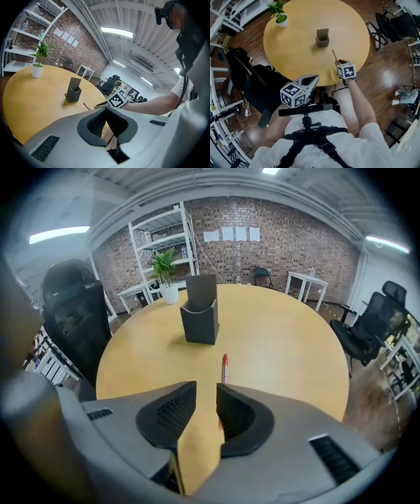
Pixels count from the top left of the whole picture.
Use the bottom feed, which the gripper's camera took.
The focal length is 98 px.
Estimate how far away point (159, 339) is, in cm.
29.4
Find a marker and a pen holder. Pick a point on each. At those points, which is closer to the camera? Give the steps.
Marker: at (224, 367), depth ≈ 19.8 cm
Pen holder: at (201, 320), depth ≈ 22.6 cm
Depths: 19.8 < 22.6
Closer to the camera: marker
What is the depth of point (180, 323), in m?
0.352
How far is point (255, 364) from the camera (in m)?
0.193
